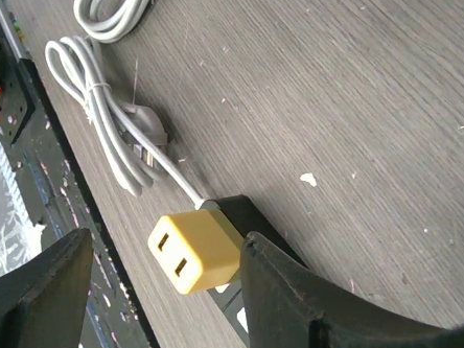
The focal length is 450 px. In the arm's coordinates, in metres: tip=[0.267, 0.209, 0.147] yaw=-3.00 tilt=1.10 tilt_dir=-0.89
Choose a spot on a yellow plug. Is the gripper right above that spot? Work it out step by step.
Yellow plug: at (195, 252)
Spot straight below the gripper: (345, 217)
Gap right in the picture ≈ -0.047 m
Gap up in the picture ≈ -0.017 m
Picture right, in the arm's axes = (cos(yaw), sin(yaw)) = (cos(-3.00), sin(-3.00)) = (-0.990, -0.141)
Picture up, in the arm's axes = (-sin(yaw), cos(yaw)) = (0.141, -0.990)
Move = gap right × picture right + gap up × picture up = -0.047 × (-0.990, -0.141) + (-0.017) × (0.141, -0.990) = (0.044, 0.023) m
Goal = tip + move = (0.267, 0.209) + (0.044, 0.023) = (0.311, 0.232) m
Length of the move = √(0.044² + 0.023²) = 0.050 m
Lined up (within 0.02 m)? 0.050 ≥ 0.02, so no
